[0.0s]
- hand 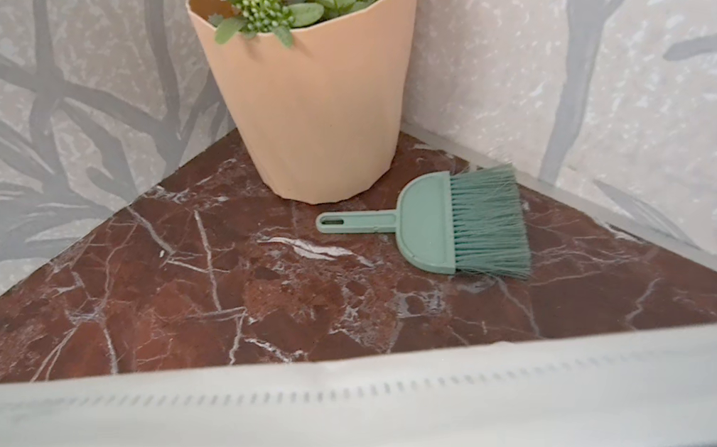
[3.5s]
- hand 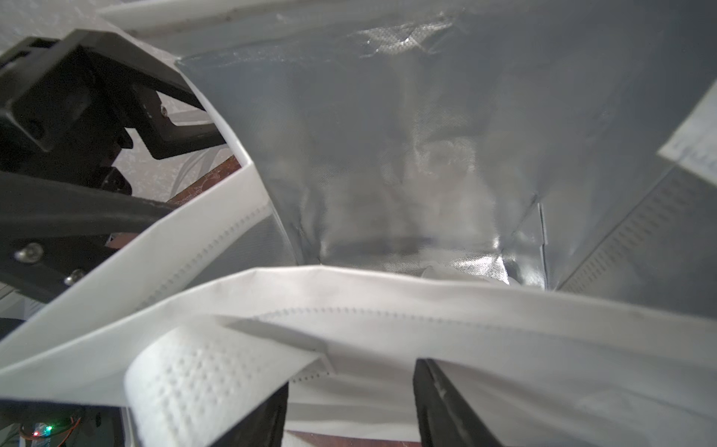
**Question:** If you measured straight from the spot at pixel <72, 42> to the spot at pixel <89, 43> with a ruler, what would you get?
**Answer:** 7 mm.

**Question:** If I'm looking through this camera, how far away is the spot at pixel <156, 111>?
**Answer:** 155 mm.

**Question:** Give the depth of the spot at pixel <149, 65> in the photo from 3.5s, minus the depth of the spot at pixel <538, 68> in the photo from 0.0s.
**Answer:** -349 mm.

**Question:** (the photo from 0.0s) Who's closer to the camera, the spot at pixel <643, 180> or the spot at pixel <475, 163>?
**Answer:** The spot at pixel <643, 180>.

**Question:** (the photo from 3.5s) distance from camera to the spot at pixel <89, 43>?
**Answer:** 126 mm.

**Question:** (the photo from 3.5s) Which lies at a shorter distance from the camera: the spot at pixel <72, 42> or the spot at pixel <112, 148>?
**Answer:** The spot at pixel <72, 42>.

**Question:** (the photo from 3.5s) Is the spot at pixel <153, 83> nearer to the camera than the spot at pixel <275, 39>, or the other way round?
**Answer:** The spot at pixel <275, 39>.

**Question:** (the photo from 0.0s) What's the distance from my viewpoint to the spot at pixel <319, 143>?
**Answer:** 444 mm.

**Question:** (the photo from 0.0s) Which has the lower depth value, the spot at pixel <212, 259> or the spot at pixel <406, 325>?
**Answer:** The spot at pixel <406, 325>.

